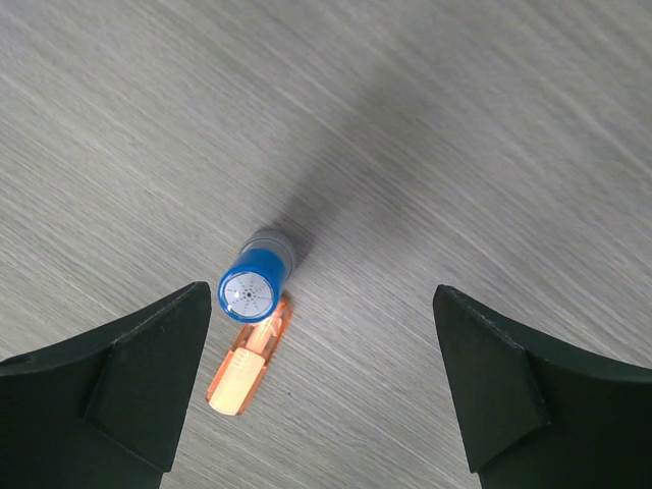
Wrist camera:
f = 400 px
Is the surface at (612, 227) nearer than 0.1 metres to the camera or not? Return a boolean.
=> false
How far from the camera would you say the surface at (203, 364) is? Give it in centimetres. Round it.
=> 26
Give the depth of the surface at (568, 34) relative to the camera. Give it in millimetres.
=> 204
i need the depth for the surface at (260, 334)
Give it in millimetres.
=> 236
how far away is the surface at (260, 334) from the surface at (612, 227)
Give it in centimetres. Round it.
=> 21
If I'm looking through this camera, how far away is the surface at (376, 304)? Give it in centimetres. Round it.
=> 24
